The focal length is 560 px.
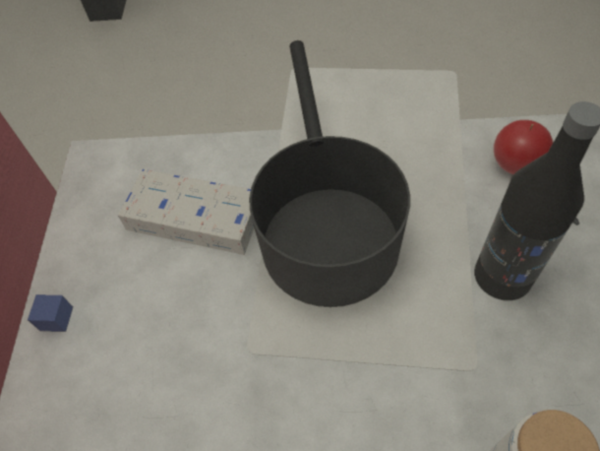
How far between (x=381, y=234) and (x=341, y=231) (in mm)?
56

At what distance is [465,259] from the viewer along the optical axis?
75.9 cm

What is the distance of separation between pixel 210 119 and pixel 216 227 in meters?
1.11

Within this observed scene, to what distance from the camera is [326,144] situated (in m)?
0.75

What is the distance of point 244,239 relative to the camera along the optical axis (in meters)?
0.77

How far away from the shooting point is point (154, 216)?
78.4 cm

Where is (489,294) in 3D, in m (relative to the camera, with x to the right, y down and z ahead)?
(0.248, 0.091, 0.729)

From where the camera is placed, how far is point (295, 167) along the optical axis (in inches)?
30.53

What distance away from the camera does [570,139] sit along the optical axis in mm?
507

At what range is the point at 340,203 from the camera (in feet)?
2.68

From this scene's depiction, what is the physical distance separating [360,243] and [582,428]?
36.1 cm

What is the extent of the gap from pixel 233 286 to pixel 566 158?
0.44 metres

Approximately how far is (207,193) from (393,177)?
0.878ft

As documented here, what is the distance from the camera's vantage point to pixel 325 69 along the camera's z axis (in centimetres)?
98.4

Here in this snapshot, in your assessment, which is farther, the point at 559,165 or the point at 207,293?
the point at 207,293

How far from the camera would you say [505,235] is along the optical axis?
0.63 m

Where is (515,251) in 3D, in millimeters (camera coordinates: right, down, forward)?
(245, 30, 631)

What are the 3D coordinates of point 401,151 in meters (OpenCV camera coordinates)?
(0.159, -0.116, 0.871)

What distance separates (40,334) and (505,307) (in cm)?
61.3

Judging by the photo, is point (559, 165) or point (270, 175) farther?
point (270, 175)
